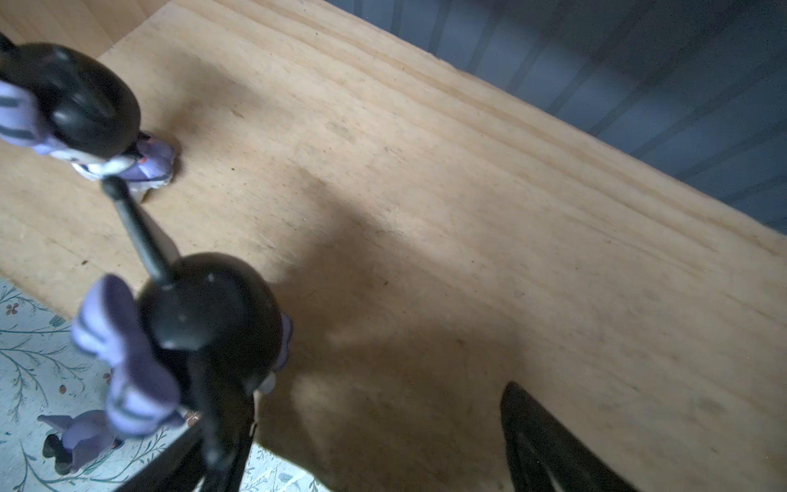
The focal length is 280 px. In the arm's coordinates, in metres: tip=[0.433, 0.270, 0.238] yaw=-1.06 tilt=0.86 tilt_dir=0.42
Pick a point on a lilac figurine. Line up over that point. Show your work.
Lilac figurine: at (86, 439)
Where the gripper would land: (373, 393)
Error right in the image ≈ -0.215 m
Error up in the image ≈ -0.044 m
Image right, in the arm's axes = (cos(yaw), sin(yaw)) = (cos(-1.06), sin(-1.06)) = (0.489, -0.872)
Image up, in the arm's axes = (-sin(yaw), cos(yaw)) = (0.872, 0.489)
Move = error right × image right + error up × image up = -0.215 × (0.489, -0.872) + (-0.044) × (0.872, 0.489) = (-0.144, 0.166) m
Goal = tip + move = (0.433, 0.270) + (-0.144, 0.166) = (0.289, 0.436) m
Distance to move = √((-0.144)² + 0.166²) = 0.220 m
Lined up already (within 0.02 m)? 0.220 ≥ 0.02, so no
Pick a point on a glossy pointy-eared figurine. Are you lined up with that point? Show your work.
Glossy pointy-eared figurine: at (69, 108)
Where the gripper would land: (373, 393)
Error right in the image ≈ -0.097 m
Error up in the image ≈ 0.077 m
Image right, in the arm's axes = (cos(yaw), sin(yaw)) = (cos(-1.06), sin(-1.06)) = (0.489, -0.872)
Image up, in the arm's axes = (-sin(yaw), cos(yaw)) = (0.872, 0.489)
Move = error right × image right + error up × image up = -0.097 × (0.489, -0.872) + 0.077 × (0.872, 0.489) = (0.020, 0.122) m
Goal = tip + move = (0.433, 0.270) + (0.020, 0.122) = (0.453, 0.392) m
Distance to move = √(0.020² + 0.122²) = 0.124 m
Lined up (within 0.02 m)? 0.124 ≥ 0.02, so no
